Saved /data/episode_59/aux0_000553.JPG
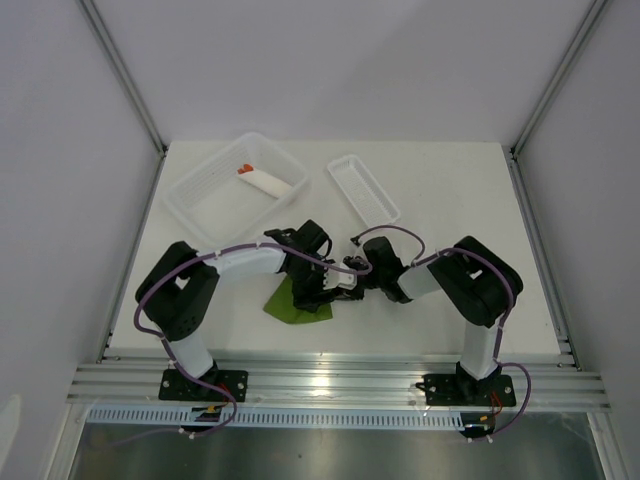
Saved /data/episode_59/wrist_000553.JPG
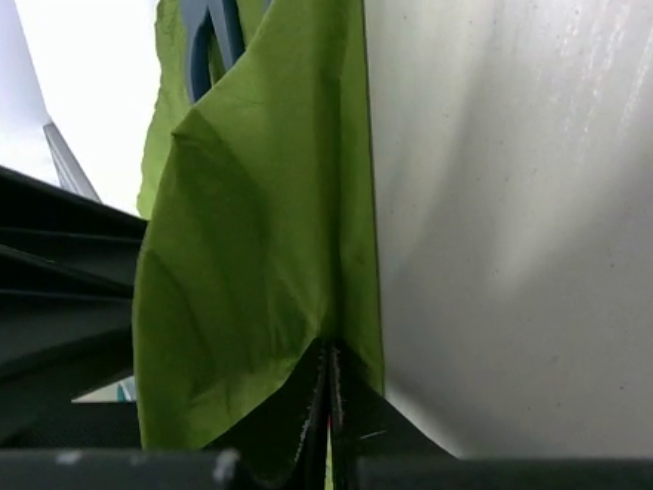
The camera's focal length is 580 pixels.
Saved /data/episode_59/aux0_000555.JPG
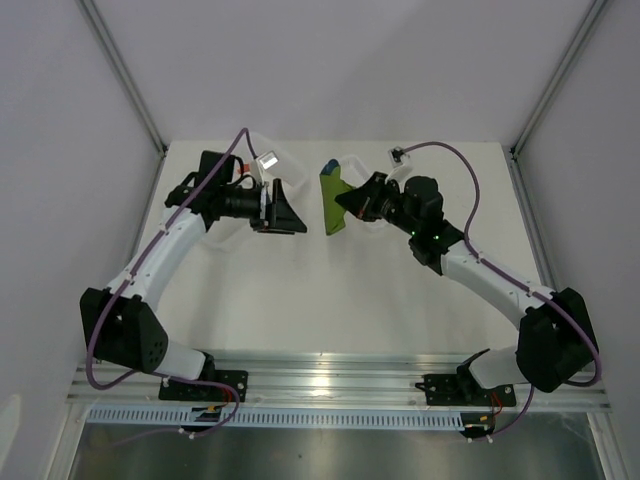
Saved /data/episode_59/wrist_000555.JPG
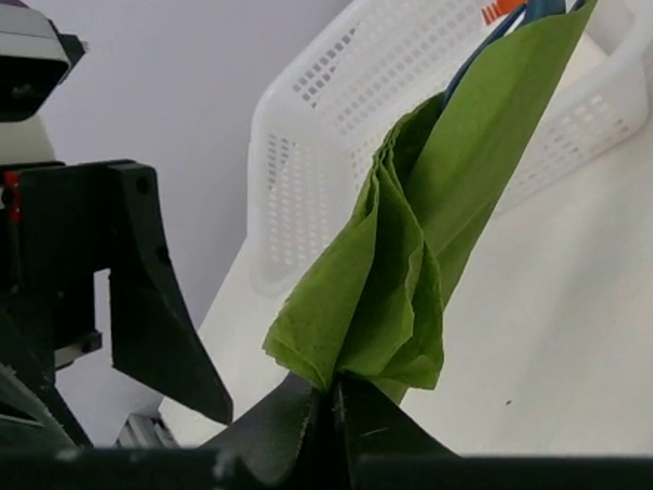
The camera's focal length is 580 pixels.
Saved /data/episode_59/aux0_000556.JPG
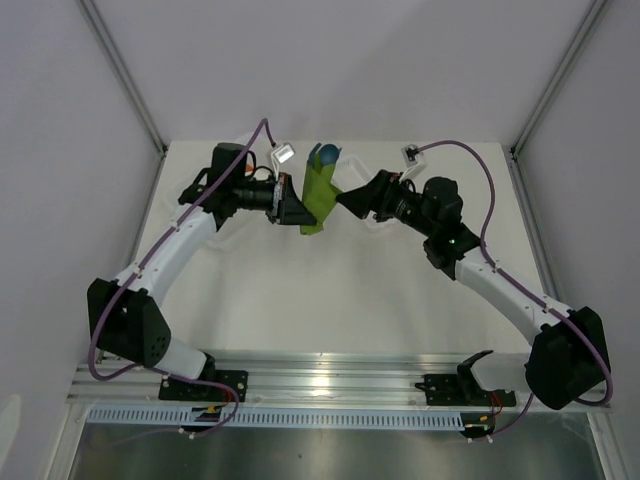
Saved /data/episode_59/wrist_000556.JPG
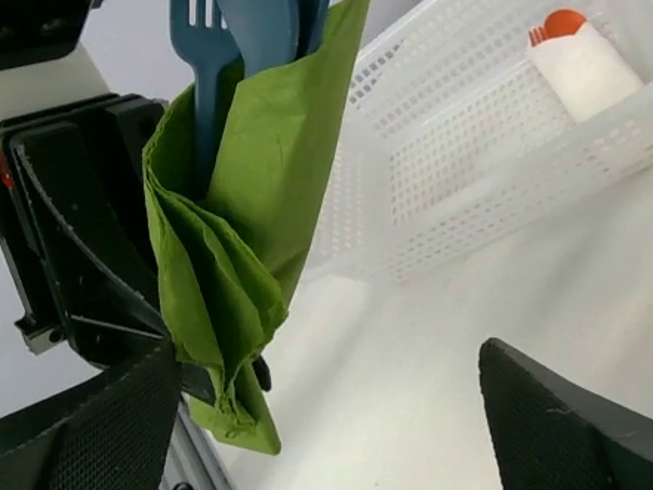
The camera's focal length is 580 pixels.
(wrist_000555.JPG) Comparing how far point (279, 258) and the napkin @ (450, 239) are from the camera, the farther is point (279, 258).
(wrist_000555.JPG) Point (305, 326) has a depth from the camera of 0.114 m.
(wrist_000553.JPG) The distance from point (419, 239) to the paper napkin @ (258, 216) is 0.041 m.
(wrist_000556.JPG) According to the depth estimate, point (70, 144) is 0.212 m from the camera.
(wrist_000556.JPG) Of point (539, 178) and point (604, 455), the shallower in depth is point (604, 455).
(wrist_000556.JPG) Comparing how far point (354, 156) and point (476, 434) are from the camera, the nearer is point (476, 434).
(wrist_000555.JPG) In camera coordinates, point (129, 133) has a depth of 0.689 m.
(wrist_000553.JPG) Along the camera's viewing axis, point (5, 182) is 0.137 m out.
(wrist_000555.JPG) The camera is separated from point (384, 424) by 0.089 m.
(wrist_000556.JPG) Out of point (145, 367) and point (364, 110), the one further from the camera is point (364, 110).
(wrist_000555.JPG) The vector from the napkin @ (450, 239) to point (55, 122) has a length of 0.612 m.
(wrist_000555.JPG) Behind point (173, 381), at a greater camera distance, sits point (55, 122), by 0.381 m.
